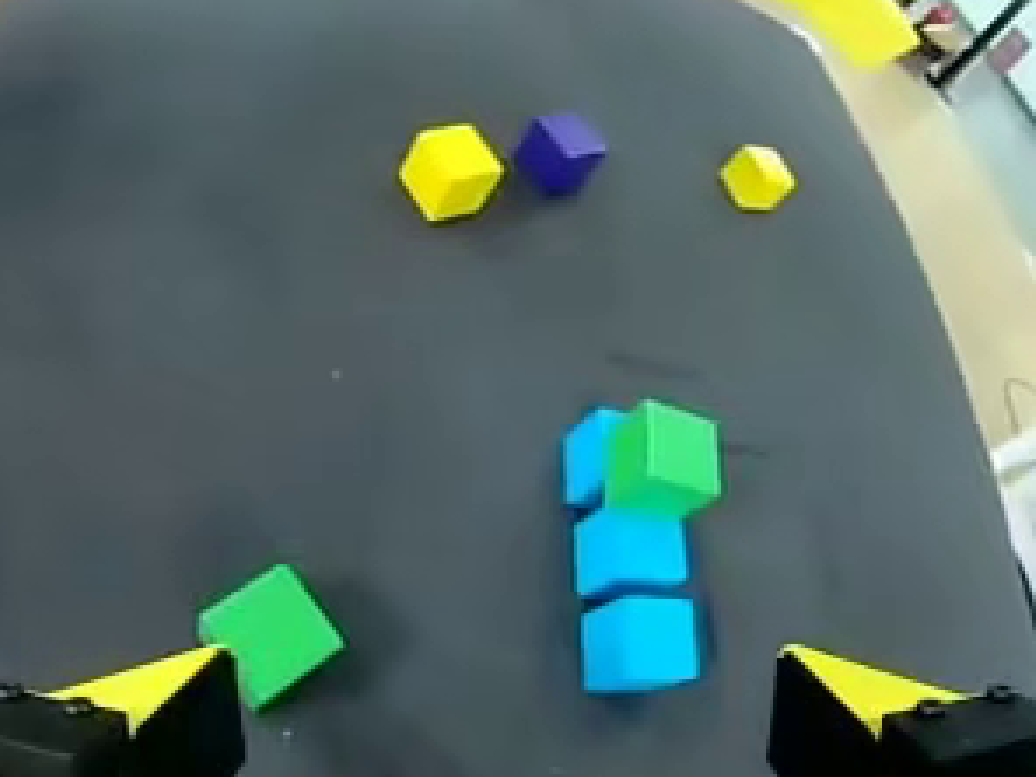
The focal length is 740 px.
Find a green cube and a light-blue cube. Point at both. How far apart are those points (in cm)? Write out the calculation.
Green cube: at (274, 631), depth ~ 18.9 cm
Light-blue cube: at (638, 642), depth ~ 23.8 cm
Gap in the image plane ~ 10.8 cm
Depth gap = 23.8 - 18.9 = 4.9 cm
Distance = sqrt(gap in the image plane**2 + depth gap**2) = sqrt(10.8**2 + 4.9**2) = 11.9 cm
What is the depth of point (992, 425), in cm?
199.4
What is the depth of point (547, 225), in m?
0.361
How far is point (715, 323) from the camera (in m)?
0.384
